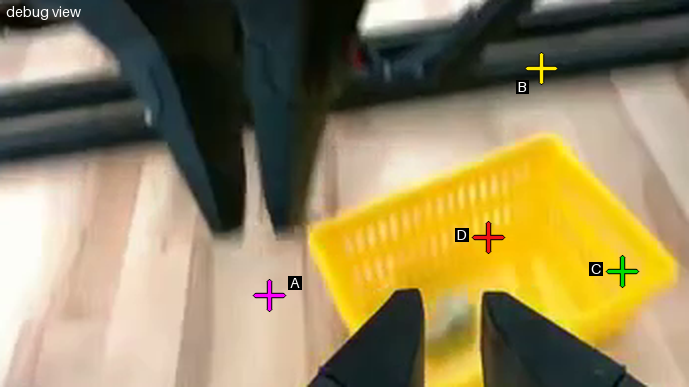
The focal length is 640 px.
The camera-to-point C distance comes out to 312mm.
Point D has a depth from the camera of 373mm.
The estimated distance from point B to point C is 203mm.
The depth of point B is 466mm.
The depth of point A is 383mm.
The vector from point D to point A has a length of 134mm.
